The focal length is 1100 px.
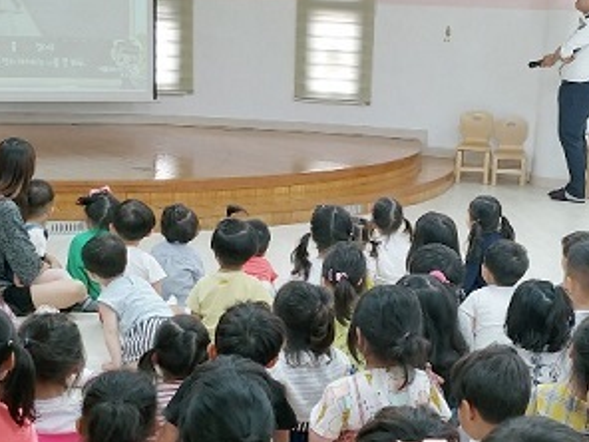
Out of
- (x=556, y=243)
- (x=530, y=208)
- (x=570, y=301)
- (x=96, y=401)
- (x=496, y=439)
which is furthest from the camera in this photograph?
(x=530, y=208)

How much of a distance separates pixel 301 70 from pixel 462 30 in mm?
1617

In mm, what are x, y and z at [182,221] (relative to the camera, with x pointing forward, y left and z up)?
(4702, 469, -6)

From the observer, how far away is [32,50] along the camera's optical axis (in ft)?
32.3

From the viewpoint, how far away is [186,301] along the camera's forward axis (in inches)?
184

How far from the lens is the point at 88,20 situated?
1005 cm

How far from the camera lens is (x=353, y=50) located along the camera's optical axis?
10.6 m

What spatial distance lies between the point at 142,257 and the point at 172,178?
3277 millimetres

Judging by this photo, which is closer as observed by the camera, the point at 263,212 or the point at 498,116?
the point at 263,212

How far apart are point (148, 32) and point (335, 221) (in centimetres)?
627

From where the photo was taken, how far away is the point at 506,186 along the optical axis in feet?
31.7

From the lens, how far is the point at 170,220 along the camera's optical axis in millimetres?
4723

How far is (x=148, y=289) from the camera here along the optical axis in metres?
4.02

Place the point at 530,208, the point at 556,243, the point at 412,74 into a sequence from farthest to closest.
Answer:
the point at 412,74 → the point at 530,208 → the point at 556,243

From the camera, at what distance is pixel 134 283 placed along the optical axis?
13.1 feet

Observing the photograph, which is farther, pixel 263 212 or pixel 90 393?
pixel 263 212

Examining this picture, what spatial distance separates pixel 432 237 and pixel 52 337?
1.99m

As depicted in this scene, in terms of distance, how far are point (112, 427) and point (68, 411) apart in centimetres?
75

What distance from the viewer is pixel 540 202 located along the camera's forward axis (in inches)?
348

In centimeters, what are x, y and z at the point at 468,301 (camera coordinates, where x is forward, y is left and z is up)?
(362, -58, -27)

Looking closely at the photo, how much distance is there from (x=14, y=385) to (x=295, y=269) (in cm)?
186

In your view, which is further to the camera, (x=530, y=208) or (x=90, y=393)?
(x=530, y=208)

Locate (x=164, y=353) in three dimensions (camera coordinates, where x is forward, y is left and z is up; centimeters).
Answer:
(280, 33, -33)
